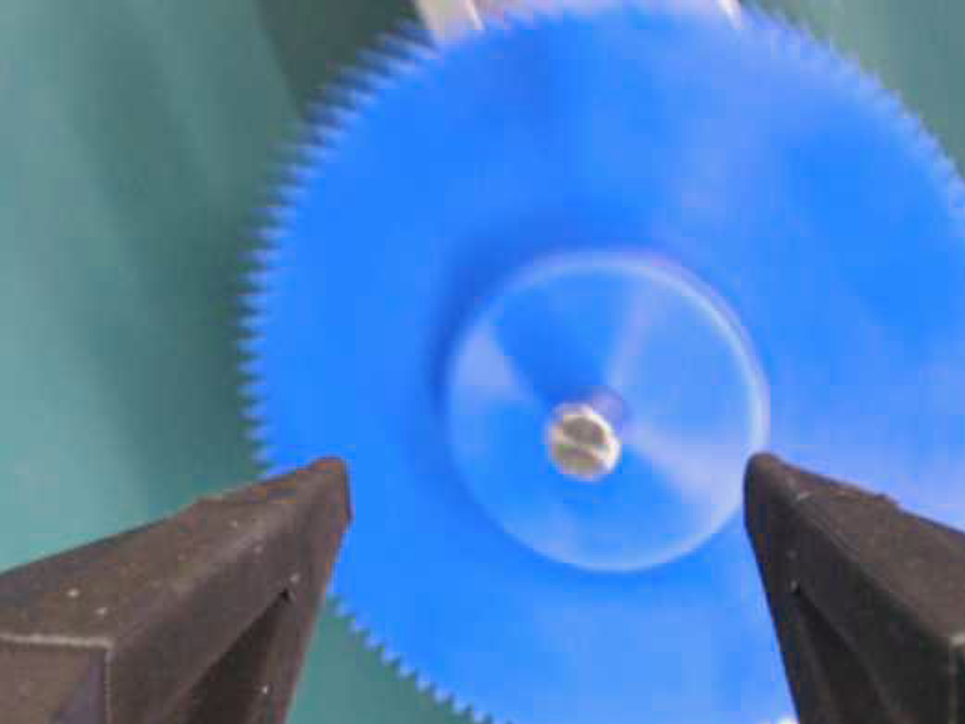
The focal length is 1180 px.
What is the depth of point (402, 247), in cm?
23.1
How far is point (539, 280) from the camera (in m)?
0.223
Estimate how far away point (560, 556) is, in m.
0.235
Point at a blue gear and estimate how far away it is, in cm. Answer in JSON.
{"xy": [676, 217], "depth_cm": 21.9}
